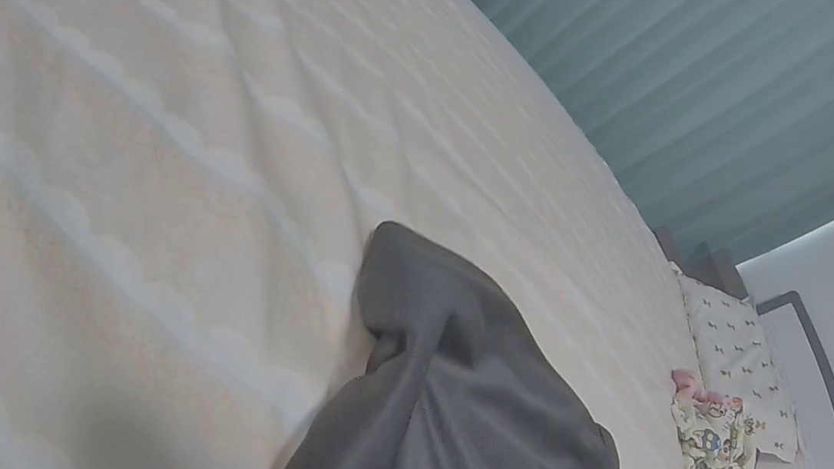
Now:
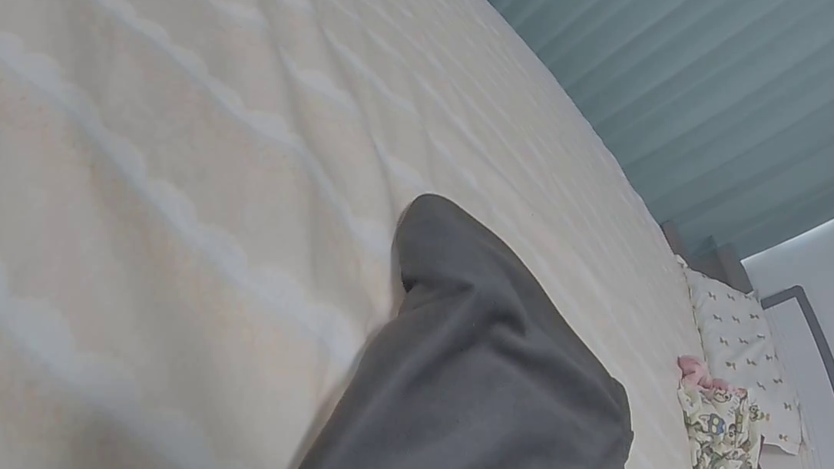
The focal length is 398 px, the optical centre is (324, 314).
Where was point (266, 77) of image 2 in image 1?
[226, 109]
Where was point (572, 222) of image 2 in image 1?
[562, 241]
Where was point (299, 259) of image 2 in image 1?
[252, 316]
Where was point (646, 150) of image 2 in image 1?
[640, 156]
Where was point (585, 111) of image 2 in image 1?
[578, 118]
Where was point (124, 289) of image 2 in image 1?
[60, 365]
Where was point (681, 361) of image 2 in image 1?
[675, 374]
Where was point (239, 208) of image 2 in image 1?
[187, 263]
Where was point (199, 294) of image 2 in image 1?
[141, 364]
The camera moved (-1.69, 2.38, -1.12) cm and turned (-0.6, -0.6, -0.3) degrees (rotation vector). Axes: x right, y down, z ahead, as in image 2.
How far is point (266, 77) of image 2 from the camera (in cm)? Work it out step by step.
Same point in image 1: (226, 109)
Lens distortion: too large to triangulate
Depth by eye ≈ 21.2 cm
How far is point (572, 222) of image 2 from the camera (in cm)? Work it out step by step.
Same point in image 1: (562, 241)
Lens distortion: too large to triangulate
Depth by eye ≈ 45.9 cm
